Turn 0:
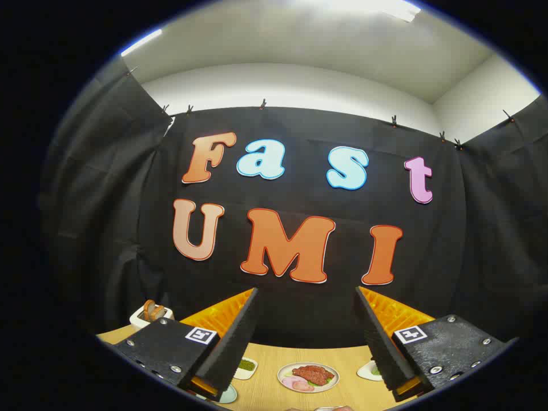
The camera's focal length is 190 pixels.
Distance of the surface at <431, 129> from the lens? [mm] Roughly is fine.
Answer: 1305 millimetres.
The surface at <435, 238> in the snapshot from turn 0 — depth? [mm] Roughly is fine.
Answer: 622 millimetres.
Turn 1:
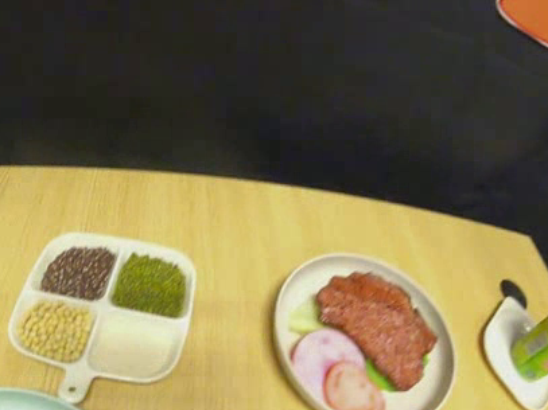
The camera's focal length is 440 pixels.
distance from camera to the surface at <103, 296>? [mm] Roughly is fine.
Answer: 383 millimetres.
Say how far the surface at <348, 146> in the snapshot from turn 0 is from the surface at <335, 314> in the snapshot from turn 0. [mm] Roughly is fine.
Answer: 895 millimetres.
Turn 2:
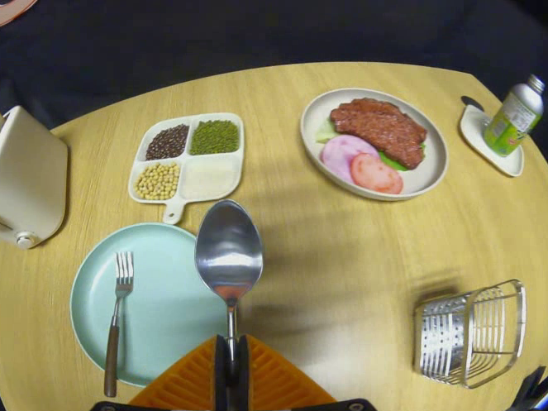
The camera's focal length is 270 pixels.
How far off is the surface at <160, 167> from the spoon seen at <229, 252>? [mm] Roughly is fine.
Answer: 250 millimetres.
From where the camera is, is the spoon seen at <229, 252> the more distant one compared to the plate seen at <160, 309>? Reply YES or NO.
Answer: NO.
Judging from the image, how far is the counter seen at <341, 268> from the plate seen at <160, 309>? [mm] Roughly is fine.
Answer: 208 millimetres.
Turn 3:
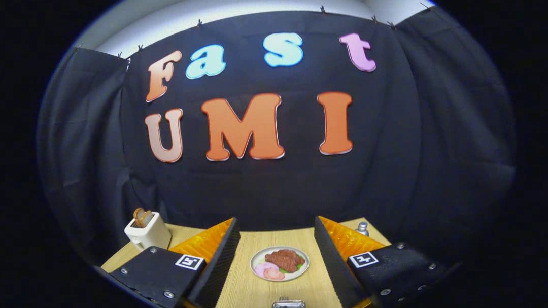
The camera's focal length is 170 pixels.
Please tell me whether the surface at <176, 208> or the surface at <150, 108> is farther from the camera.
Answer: The surface at <176, 208>.
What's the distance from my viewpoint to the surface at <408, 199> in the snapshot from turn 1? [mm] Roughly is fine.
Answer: 765 millimetres.
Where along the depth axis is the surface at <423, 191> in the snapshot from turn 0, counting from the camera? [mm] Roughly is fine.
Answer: 683 millimetres.
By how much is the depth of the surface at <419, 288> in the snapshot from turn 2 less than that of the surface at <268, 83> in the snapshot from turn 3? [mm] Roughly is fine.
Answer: 399 millimetres.
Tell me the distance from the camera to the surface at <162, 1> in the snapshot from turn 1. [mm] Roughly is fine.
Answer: 499 millimetres.
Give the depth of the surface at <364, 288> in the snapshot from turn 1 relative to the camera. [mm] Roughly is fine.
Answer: 457 millimetres.
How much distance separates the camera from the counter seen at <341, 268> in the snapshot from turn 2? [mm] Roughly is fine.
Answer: 278 millimetres.
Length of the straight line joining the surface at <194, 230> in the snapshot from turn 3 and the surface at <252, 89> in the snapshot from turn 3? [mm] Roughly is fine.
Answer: 845 millimetres.
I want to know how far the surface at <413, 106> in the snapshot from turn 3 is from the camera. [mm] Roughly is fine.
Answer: 596 millimetres.
